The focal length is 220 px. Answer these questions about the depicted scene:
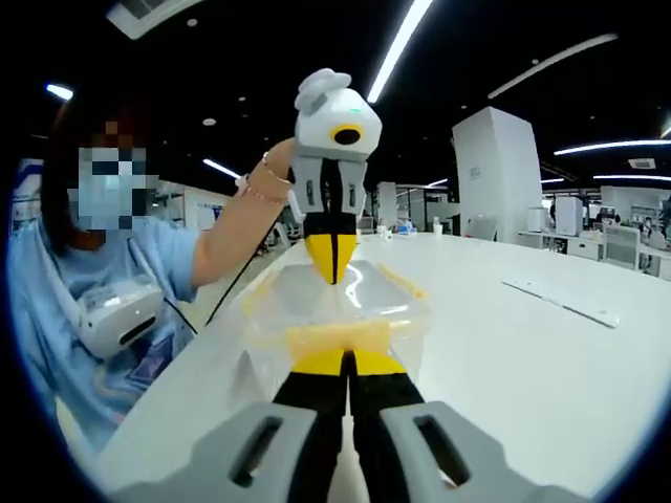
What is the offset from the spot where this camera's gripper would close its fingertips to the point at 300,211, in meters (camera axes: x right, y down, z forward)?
(-0.055, -0.095, 0.071)

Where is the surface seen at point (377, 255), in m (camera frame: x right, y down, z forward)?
(0.117, 0.004, 0.863)

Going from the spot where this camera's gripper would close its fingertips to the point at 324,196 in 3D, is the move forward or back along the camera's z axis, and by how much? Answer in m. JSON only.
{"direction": "forward", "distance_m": 0.084}

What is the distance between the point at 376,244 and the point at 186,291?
102.7 centimetres

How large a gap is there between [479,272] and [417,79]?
115.03 inches

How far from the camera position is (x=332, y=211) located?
8.54 inches

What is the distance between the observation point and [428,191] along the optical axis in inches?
208.15

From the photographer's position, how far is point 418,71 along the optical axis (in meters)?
1.96

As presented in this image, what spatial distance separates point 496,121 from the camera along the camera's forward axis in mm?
2219

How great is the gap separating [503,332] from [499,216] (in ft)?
9.69

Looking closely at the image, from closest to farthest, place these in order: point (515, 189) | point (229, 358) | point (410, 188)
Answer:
point (229, 358) → point (515, 189) → point (410, 188)

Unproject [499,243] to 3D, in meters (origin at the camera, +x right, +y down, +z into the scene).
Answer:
(0.871, -0.061, 1.058)

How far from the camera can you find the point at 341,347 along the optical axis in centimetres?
12.4

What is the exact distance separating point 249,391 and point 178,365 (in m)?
0.10

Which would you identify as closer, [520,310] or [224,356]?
[224,356]

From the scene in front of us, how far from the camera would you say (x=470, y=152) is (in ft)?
9.56

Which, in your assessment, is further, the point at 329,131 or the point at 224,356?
the point at 224,356

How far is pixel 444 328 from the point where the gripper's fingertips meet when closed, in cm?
17.8

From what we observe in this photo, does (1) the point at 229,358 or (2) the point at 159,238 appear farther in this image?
(2) the point at 159,238

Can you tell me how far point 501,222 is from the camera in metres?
2.40

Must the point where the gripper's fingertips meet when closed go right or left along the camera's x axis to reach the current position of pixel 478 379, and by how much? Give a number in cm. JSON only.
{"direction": "right", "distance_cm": 10.7}

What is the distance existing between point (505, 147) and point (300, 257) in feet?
10.44

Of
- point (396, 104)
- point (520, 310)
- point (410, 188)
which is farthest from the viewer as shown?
point (410, 188)

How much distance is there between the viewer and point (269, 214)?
1.016ft

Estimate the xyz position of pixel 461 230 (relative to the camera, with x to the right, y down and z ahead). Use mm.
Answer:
(1940, -414, 3414)

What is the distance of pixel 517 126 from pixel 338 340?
3.99 m

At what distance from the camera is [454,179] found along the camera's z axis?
3.78m
